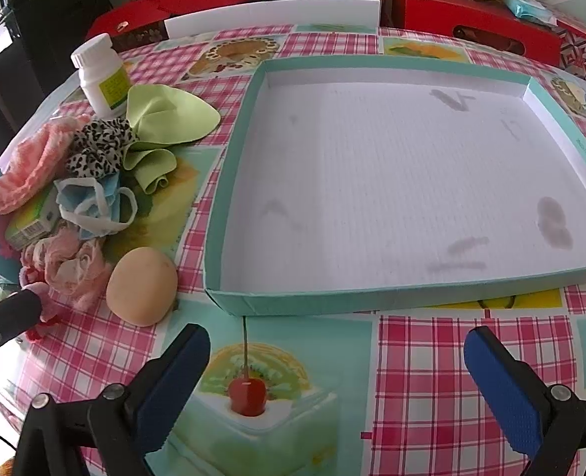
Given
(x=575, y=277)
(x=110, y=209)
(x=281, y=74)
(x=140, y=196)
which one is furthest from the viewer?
(x=281, y=74)

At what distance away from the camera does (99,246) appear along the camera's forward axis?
0.604 feet

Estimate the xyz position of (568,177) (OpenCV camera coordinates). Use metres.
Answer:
(0.231, -0.052, 0.177)

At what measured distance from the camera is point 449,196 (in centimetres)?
18.1

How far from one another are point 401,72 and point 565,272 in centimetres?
23.2

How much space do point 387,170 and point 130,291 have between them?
0.183m

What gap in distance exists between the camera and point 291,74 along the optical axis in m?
0.265

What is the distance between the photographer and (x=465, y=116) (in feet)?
0.746

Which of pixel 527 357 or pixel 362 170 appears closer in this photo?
pixel 527 357

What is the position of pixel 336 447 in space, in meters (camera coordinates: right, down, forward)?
(0.017, 0.096, 0.115)

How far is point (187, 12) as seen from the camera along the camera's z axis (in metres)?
0.444

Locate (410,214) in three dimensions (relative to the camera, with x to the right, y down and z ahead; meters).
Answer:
(0.071, -0.014, 0.176)

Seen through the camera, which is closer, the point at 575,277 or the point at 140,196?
the point at 575,277

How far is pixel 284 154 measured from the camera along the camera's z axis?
218mm

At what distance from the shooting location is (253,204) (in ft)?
0.642

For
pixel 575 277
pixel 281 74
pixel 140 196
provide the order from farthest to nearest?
pixel 281 74 > pixel 140 196 > pixel 575 277

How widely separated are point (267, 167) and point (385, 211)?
0.088m

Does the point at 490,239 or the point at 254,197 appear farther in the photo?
the point at 254,197

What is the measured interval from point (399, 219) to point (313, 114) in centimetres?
12.5

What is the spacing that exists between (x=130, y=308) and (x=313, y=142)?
0.554 feet

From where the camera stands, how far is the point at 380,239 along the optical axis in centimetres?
17.0

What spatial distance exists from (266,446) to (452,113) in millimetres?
284

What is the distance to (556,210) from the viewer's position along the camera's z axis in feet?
0.533
